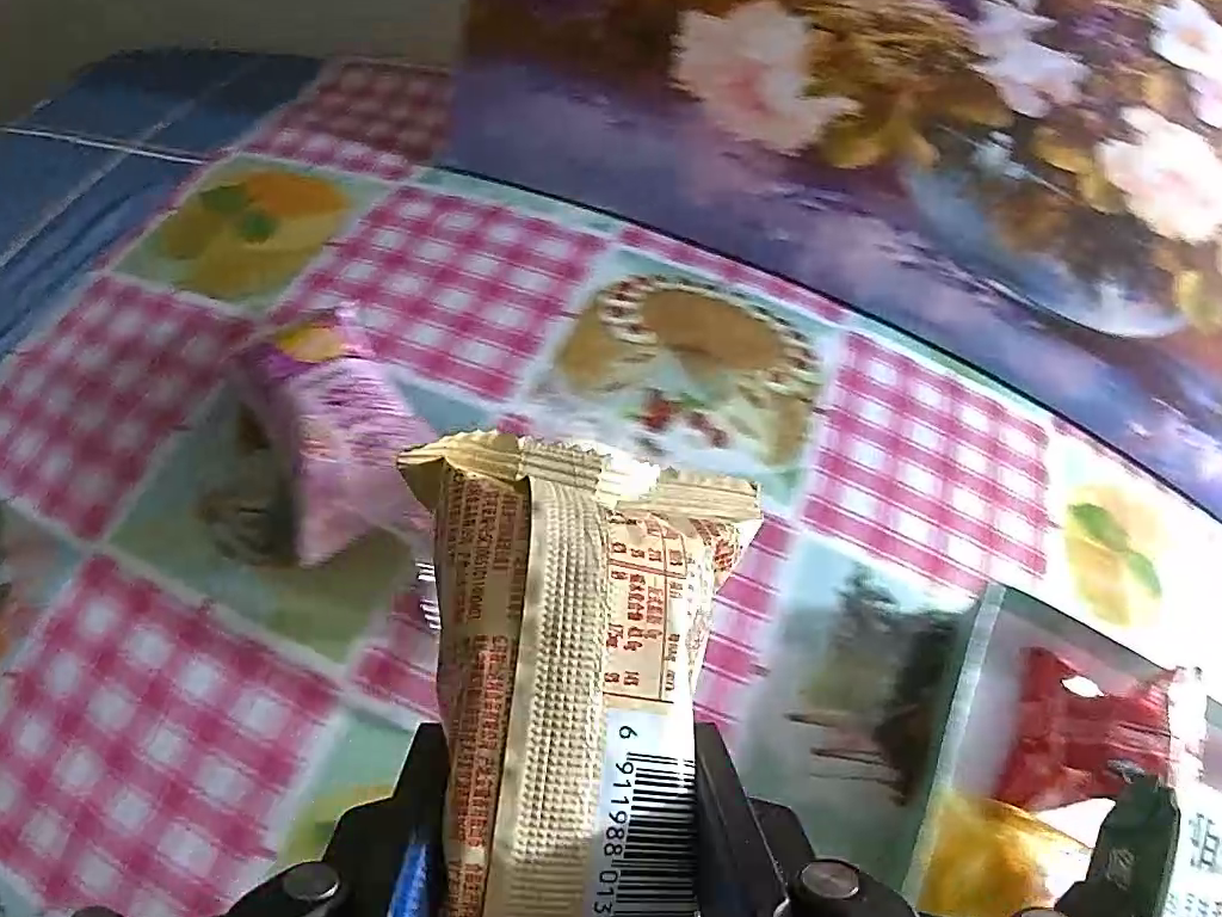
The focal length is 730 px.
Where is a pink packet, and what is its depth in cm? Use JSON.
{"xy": [314, 385], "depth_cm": 24.5}
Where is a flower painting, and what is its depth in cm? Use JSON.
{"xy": [997, 41], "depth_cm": 21.6}
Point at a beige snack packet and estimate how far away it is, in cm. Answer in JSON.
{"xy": [579, 562], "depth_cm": 10.3}
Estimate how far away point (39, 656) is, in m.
0.227
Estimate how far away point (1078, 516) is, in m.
0.290
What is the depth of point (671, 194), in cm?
33.4
